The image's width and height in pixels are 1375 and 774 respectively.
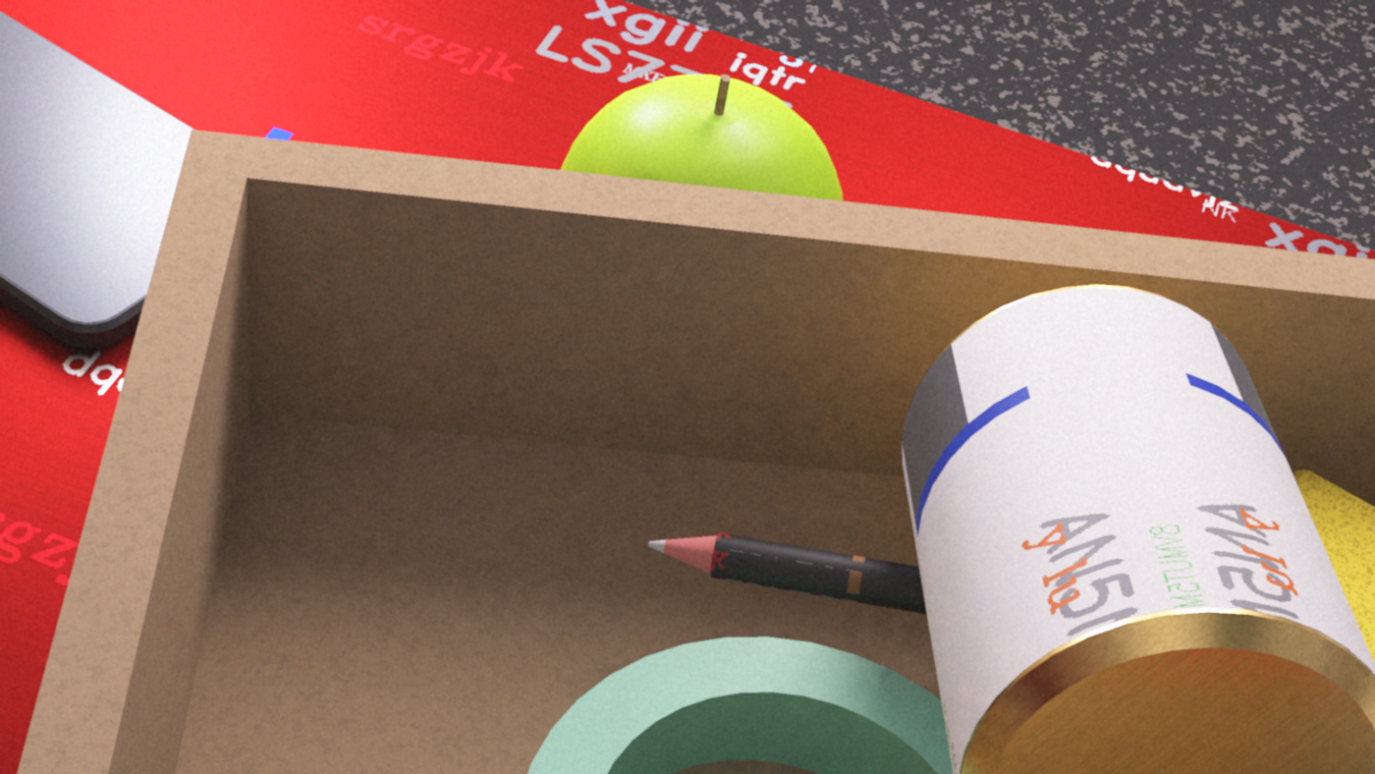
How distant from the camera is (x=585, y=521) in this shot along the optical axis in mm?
477

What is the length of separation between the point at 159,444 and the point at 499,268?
0.100 m

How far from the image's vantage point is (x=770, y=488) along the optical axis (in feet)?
1.615

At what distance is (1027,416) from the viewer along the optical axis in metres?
0.382

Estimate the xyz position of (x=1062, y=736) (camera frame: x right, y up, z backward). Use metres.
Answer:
(0.061, -0.057, -0.336)

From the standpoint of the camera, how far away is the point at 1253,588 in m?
0.333

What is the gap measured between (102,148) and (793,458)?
198 millimetres

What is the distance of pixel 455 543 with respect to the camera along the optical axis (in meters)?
0.466

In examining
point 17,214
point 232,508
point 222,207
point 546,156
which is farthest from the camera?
point 546,156

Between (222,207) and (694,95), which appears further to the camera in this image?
(694,95)

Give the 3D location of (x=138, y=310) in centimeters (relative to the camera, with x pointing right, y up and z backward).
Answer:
(-13.3, 1.8, -49.9)

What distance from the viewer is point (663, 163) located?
0.480m

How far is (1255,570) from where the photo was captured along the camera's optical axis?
1.110 feet

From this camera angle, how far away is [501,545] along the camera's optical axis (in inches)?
18.42

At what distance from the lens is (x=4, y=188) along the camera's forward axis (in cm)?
52.0

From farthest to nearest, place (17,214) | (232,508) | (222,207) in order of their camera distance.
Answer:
1. (17,214)
2. (232,508)
3. (222,207)

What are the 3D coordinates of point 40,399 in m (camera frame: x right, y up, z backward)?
(-0.152, -0.003, -0.483)

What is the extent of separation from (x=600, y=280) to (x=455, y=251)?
3.3cm

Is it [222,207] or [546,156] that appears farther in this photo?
[546,156]

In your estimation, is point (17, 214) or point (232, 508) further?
point (17, 214)

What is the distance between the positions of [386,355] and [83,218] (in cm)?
10.0

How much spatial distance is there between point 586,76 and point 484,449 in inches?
6.17

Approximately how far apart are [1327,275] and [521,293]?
0.181m
